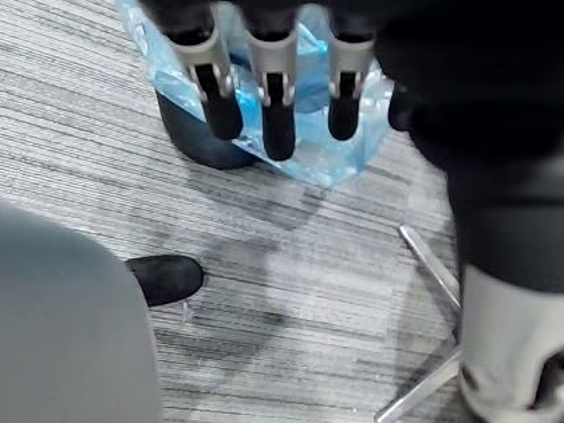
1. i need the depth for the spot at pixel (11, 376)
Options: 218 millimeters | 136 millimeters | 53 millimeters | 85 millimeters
136 millimeters
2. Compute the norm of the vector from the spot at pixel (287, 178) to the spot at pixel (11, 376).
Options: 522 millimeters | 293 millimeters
522 millimeters
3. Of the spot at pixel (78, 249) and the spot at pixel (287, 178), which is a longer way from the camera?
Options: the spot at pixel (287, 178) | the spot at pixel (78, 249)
the spot at pixel (287, 178)
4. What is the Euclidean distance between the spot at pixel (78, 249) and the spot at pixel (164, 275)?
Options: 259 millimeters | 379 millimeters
379 millimeters
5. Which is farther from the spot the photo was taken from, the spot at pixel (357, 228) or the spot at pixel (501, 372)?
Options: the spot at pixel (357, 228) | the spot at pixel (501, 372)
the spot at pixel (357, 228)
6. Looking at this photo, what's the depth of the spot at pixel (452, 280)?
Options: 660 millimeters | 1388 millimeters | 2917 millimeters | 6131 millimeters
660 millimeters
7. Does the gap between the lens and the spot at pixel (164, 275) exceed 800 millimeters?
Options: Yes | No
No
